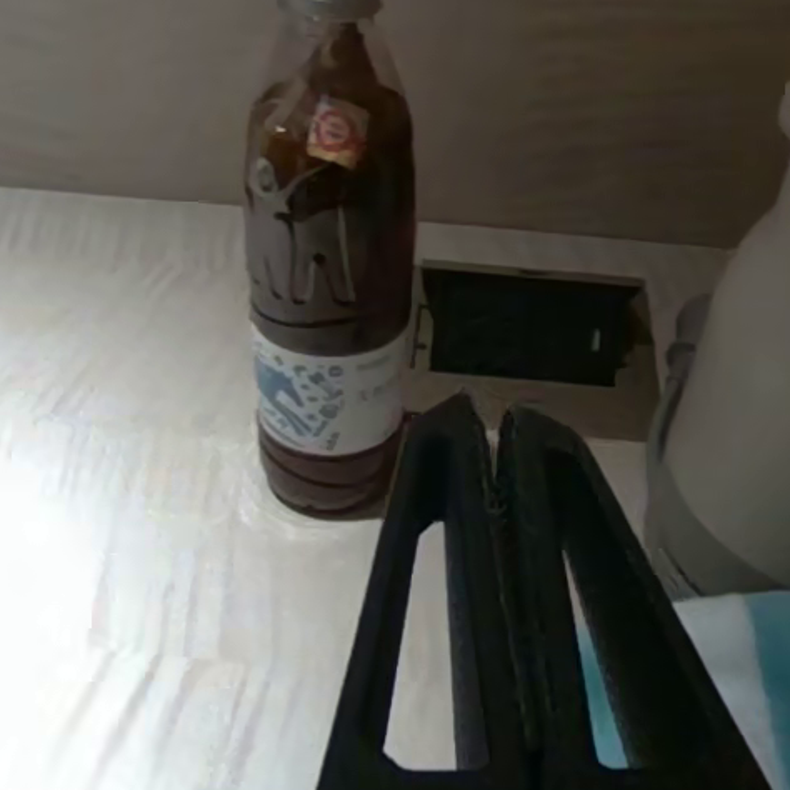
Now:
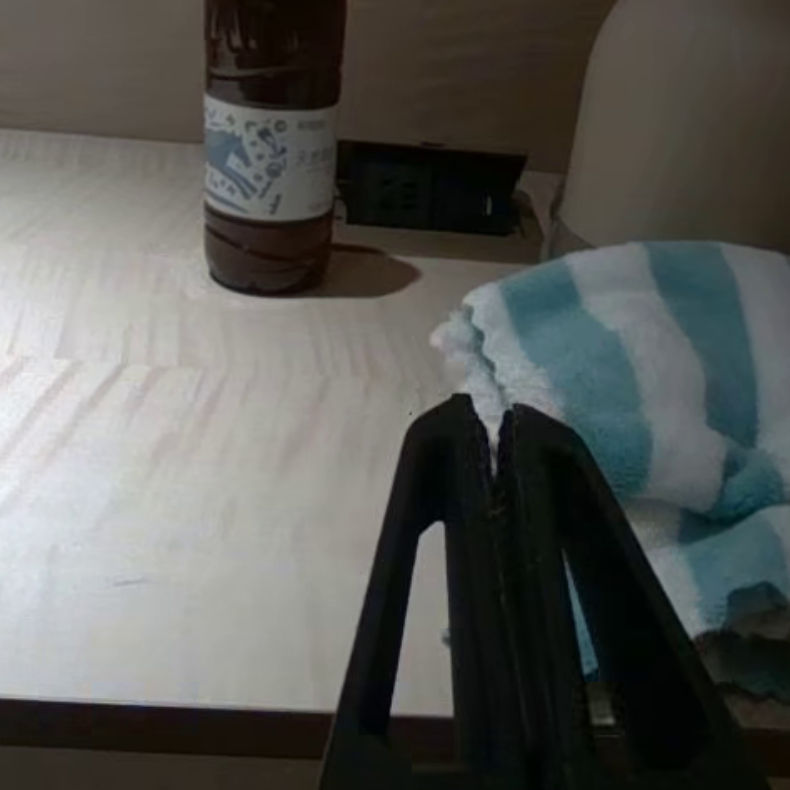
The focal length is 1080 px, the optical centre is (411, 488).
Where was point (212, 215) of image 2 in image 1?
[265, 439]
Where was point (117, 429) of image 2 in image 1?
[144, 776]
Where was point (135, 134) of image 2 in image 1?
[203, 201]
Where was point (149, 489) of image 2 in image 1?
out of view
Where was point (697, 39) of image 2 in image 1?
out of view
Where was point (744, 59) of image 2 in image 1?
out of view
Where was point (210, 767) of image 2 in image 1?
out of view
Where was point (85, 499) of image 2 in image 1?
out of view
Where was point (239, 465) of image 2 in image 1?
out of view
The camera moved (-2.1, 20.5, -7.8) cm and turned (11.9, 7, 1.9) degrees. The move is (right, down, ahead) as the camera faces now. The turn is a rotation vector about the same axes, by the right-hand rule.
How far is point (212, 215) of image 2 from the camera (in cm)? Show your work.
Same point in image 1: (265, 439)
Lens distortion: small
With the camera's turn undone = (265, 439) rotated by (-11.9, -7, -1.9) degrees = (127, 674)
Parallax in y = 674 − 215 = 459 px
Pixels from centre = 674 − 488 = 186 px
Depth = (focal length × move down − pixels from centre × move ahead) / parallax = (1080 × 20.5 − 186 × (-7.8)) / 459 = (22140 − (-1450.8)) / 459 = 23590.8 / 459 = 51.4 cm
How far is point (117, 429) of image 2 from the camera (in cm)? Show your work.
Same point in image 1: (144, 776)
Lens distortion: small
With the camera's turn undone = (144, 776) rotated by (-11.9, -7, -1.9) degrees = (-16, 1065)
Parallax in y = 1065 − 429 = 636 px
Pixels from centre = 1065 − 488 = 577 px
Depth = (focal length × move down − pixels from centre × move ahead) / parallax = (1080 × 20.5 − 577 × (-7.8)) / 636 = (22140 − (-4500.6)) / 636 = 26640.6 / 636 = 41.9 cm
